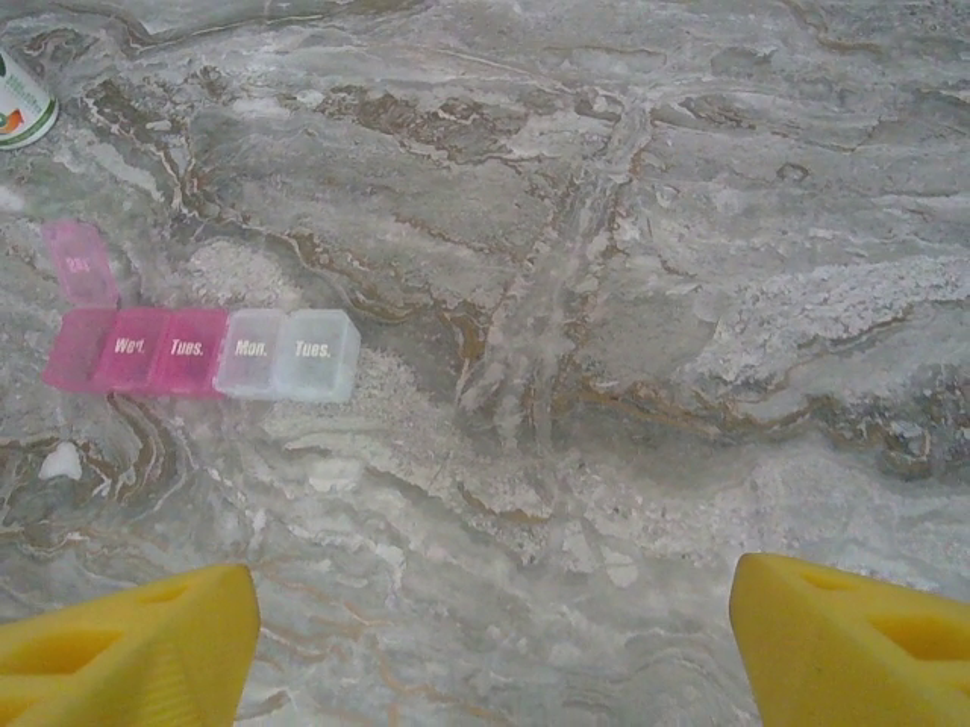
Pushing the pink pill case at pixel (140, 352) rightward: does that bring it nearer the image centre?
yes

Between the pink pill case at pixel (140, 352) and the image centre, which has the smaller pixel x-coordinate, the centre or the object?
the object

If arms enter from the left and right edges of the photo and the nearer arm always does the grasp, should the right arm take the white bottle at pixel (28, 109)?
no

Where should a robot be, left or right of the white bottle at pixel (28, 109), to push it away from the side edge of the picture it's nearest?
left

